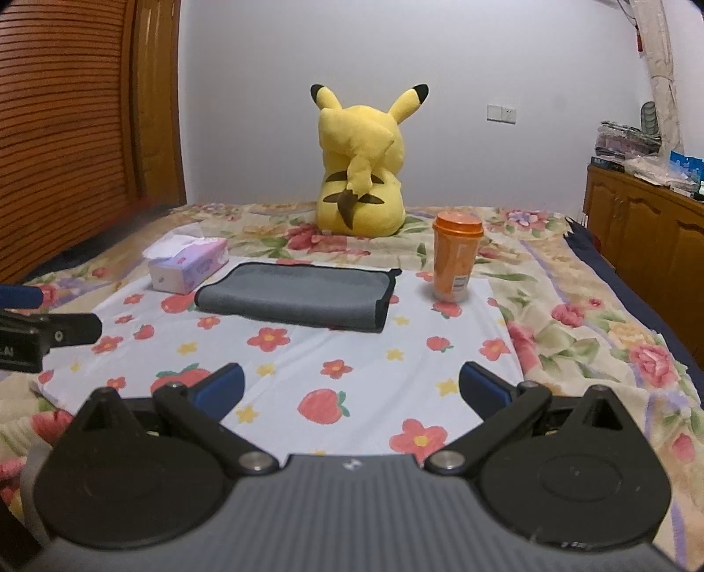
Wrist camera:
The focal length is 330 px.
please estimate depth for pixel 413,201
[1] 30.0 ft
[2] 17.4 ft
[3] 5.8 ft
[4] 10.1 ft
[3] 5.8 ft
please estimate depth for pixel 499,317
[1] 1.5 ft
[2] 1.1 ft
[1] 1.5 ft
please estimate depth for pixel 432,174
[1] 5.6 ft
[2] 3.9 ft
[1] 5.6 ft
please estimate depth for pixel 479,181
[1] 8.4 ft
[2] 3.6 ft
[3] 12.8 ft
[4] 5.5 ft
[4] 5.5 ft
